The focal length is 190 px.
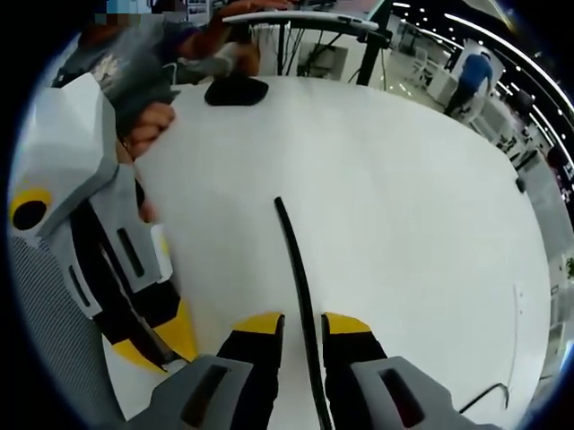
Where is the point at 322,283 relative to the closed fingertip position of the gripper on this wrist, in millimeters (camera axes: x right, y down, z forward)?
(17, -14, 16)

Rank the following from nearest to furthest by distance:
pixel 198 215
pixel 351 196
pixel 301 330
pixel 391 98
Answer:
pixel 301 330
pixel 198 215
pixel 351 196
pixel 391 98

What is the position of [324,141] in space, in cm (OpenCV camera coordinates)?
(3.5, -9.8, 21.2)

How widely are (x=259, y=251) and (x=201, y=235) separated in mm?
54

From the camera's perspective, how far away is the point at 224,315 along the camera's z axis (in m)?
0.12

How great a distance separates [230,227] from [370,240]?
0.407ft

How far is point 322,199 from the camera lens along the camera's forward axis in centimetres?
17.5

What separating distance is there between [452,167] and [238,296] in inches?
14.31

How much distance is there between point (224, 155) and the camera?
18.9 centimetres

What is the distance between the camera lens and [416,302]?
0.452ft

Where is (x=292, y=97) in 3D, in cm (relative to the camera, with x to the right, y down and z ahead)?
(-0.4, -20.1, 25.7)

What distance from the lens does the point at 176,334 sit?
8.3cm

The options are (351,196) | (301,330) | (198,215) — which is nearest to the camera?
(301,330)

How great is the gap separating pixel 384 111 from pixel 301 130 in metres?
0.18

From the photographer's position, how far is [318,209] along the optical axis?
0.556 ft

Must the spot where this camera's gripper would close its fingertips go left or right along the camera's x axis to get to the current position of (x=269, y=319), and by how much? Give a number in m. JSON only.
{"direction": "left", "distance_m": 0.018}

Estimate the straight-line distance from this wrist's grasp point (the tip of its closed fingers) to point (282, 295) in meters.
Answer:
0.02

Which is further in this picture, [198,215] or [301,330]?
[198,215]

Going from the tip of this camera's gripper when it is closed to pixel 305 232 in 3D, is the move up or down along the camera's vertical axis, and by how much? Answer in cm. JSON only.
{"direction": "up", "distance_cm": 5.3}

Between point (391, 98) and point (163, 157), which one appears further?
point (391, 98)

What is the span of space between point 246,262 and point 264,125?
0.557 ft

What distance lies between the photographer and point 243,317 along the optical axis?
0.12 m

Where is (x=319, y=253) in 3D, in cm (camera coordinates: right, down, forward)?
(2.0, 2.6, 15.1)

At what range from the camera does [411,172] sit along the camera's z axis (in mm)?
208

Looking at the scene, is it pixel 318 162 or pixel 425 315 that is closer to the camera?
pixel 425 315

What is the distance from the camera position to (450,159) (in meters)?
0.24

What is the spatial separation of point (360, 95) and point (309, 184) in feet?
0.85
